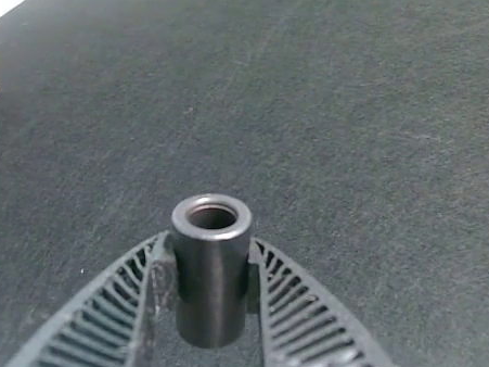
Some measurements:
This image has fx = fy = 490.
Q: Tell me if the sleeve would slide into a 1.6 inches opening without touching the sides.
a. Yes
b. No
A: a. Yes
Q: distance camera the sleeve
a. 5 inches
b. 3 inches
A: a. 5 inches
